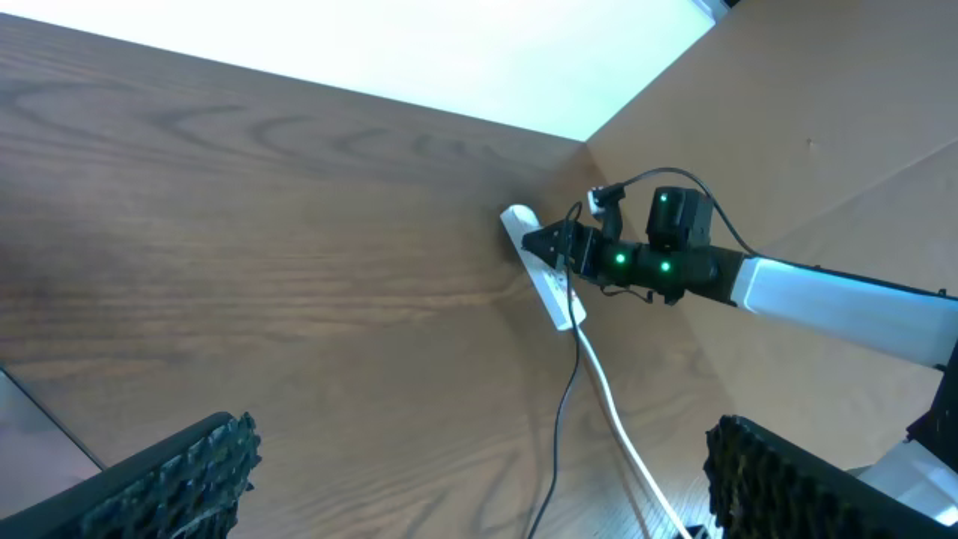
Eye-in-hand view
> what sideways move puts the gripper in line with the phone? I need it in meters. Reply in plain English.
Approximately 0.274 m to the left.
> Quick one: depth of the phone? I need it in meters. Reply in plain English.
Looks like 0.304 m.
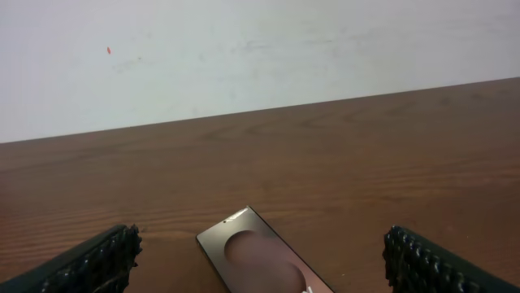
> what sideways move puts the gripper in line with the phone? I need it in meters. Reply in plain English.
Approximately 0.003 m to the left.
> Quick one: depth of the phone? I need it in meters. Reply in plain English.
Looks like 0.271 m.
